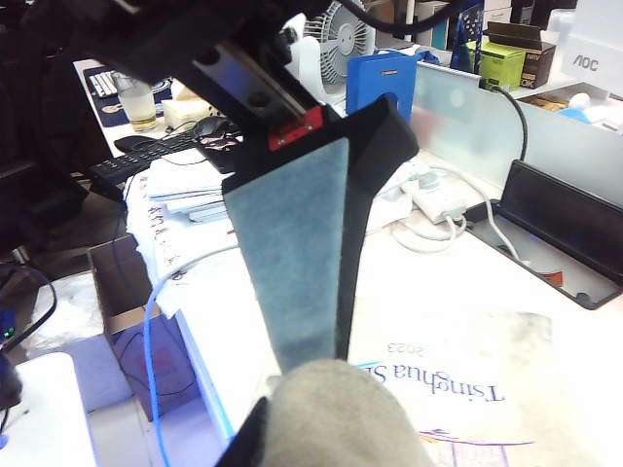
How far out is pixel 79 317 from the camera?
4.121ft

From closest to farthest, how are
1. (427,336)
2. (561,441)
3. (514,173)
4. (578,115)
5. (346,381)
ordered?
(346,381) < (561,441) < (427,336) < (514,173) < (578,115)

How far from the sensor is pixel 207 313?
0.60 m

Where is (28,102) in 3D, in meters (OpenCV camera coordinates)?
(-0.958, -0.431, 1.475)

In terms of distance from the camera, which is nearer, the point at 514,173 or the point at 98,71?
the point at 514,173

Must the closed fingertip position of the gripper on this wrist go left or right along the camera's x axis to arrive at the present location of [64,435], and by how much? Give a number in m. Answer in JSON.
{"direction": "left", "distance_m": 0.255}

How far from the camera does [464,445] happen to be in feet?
1.41

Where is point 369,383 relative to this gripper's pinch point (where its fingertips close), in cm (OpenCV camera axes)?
(2.0, -0.5, -0.1)

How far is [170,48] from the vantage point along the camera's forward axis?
4.09 inches

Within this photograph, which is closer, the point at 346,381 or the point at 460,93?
the point at 346,381

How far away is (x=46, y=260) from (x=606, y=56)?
1885 millimetres

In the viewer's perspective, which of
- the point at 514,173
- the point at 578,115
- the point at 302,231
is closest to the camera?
the point at 302,231

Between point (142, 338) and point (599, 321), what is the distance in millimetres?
1021

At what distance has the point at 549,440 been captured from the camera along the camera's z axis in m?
0.43

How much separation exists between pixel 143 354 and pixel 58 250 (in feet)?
2.82

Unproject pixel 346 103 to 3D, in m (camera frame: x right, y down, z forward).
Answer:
(0.062, -0.278, 0.958)

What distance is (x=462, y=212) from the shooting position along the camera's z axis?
745mm

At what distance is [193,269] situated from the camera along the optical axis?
0.67 metres

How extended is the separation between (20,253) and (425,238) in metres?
1.52

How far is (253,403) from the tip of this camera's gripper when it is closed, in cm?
42.1

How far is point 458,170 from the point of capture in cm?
89.9

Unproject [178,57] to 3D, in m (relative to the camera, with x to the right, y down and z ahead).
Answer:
(-0.033, -0.042, 0.107)

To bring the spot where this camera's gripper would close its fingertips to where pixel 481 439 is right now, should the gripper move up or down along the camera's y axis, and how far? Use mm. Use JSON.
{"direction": "down", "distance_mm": 166}

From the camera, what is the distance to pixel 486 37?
3.417 ft

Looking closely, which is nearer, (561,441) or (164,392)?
(561,441)

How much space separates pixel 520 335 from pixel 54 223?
1518mm

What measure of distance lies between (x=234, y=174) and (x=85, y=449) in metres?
0.44
